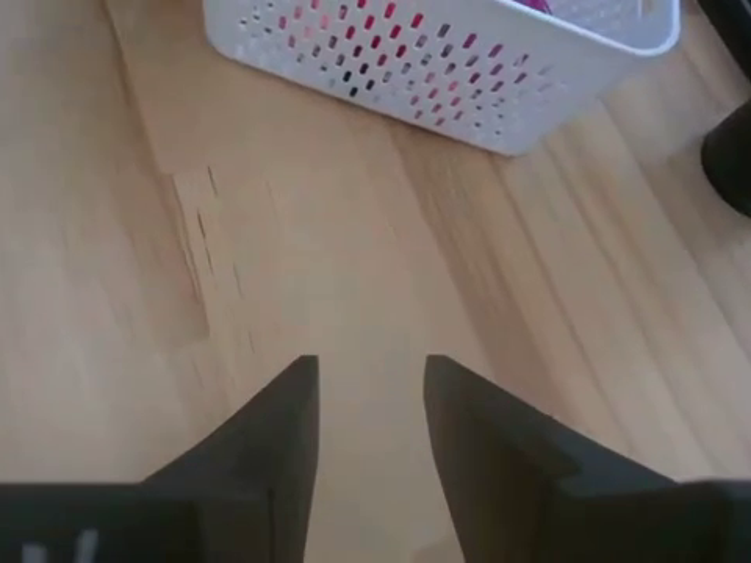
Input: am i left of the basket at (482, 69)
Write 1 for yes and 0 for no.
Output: 1
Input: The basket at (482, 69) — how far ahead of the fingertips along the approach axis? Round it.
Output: 5 in
